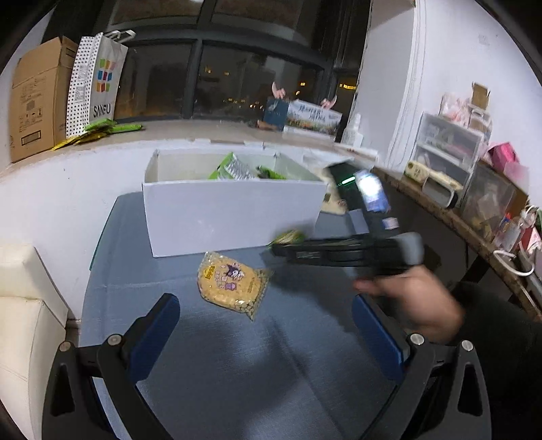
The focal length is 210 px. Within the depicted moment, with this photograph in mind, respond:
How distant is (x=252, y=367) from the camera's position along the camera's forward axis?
18.3 cm

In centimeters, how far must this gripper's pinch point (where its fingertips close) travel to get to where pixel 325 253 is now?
8.6

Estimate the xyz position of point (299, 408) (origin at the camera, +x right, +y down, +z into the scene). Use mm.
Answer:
(32, 170, 149)

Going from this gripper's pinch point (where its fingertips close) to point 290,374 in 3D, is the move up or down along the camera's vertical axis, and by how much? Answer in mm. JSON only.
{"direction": "down", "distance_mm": 111}

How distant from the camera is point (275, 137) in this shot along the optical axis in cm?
62.0

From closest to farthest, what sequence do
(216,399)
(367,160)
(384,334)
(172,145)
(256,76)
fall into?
(384,334), (216,399), (172,145), (367,160), (256,76)

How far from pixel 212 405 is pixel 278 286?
0.596 ft

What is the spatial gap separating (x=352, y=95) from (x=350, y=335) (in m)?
1.08

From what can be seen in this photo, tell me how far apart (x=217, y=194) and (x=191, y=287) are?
0.416ft

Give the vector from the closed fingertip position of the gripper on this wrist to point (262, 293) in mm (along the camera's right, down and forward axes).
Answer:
(-6, 43, 138)

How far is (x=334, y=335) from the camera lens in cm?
23.0

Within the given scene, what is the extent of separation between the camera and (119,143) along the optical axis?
365 millimetres

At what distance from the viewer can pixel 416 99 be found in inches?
21.45

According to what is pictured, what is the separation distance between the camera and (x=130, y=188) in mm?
425

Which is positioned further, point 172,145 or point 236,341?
point 172,145

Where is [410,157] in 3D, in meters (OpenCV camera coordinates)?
(0.664, -0.356, 0.754)

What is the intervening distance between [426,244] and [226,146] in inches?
51.69

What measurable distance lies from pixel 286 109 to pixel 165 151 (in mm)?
600

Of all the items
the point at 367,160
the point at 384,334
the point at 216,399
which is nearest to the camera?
the point at 384,334

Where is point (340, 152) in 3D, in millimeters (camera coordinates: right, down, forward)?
(265, -295, 677)

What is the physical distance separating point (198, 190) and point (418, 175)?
820 mm

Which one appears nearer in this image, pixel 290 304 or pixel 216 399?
pixel 216 399

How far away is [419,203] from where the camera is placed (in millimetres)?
544

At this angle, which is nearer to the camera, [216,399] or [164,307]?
[164,307]

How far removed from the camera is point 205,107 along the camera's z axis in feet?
2.76

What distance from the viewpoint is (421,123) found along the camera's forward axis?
66.1cm

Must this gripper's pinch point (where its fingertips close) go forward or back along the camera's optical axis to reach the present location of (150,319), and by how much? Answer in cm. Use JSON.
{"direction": "back", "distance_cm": 5.2}
